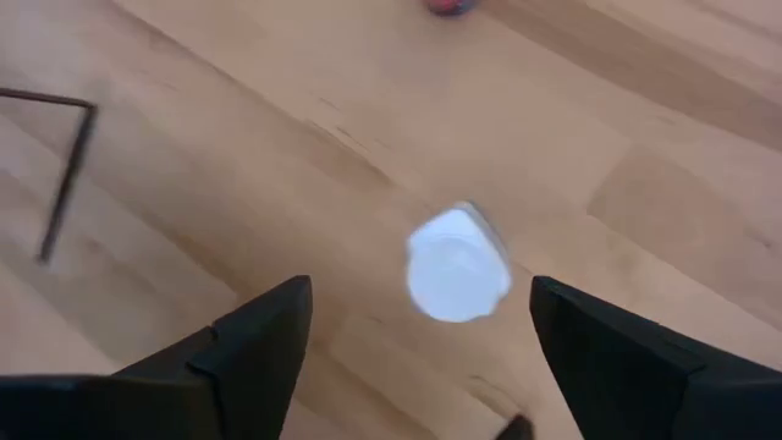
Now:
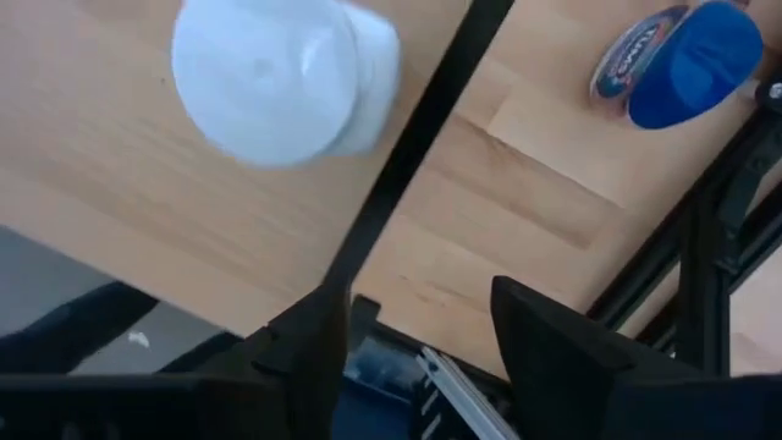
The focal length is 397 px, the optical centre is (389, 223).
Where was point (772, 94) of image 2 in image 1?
out of view
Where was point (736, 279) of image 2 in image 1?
out of view
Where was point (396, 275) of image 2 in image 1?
out of view
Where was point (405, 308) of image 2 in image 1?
out of view
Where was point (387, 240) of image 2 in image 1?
out of view
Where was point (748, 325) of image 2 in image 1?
out of view
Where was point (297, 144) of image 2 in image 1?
moved
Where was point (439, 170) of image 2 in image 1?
out of view
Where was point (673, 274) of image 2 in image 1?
out of view
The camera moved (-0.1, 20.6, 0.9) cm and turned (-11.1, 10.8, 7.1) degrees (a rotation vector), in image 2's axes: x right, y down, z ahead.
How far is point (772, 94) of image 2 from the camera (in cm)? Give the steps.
Match in image 1: out of view, so can't triangulate
Depth by eye: about 25.7 cm
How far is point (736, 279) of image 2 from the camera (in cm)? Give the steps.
Match in image 1: out of view, so can't triangulate
Depth by eye: about 29.7 cm
